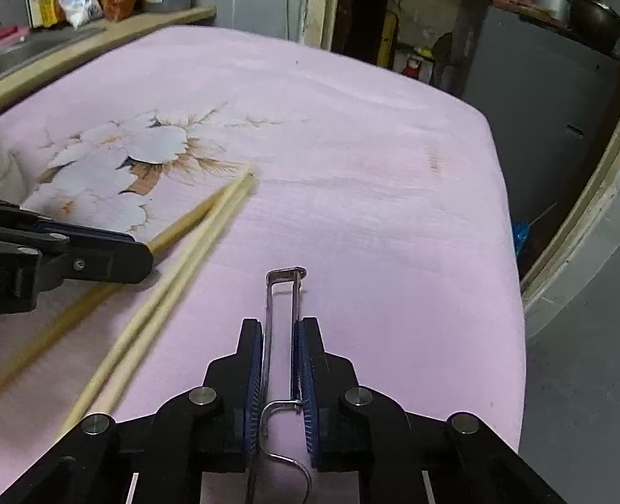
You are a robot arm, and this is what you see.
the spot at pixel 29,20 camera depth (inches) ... 19.8
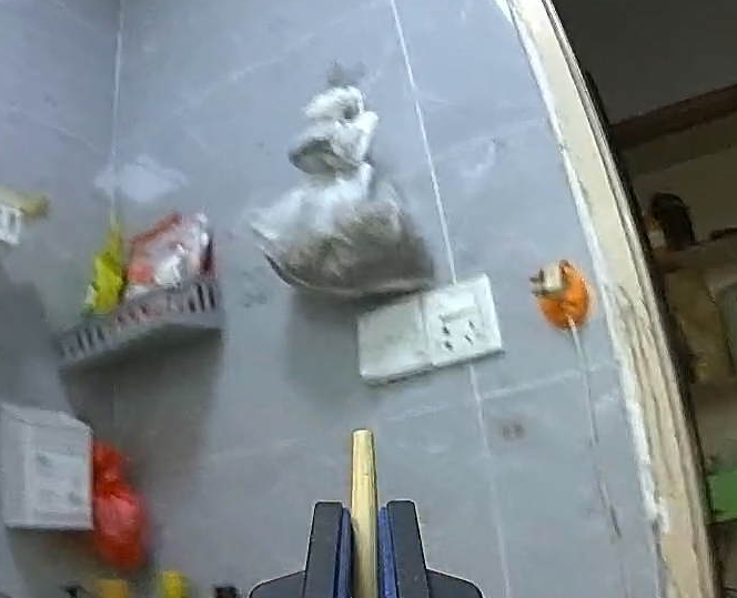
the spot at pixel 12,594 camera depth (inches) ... 29.4
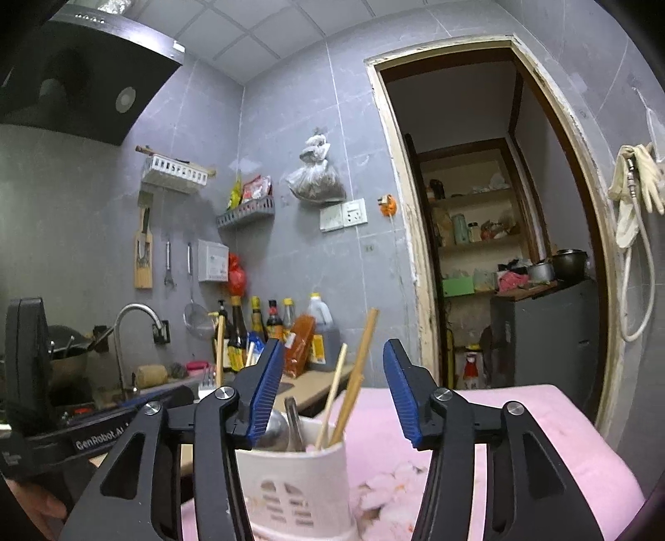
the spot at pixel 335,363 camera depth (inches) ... 30.6
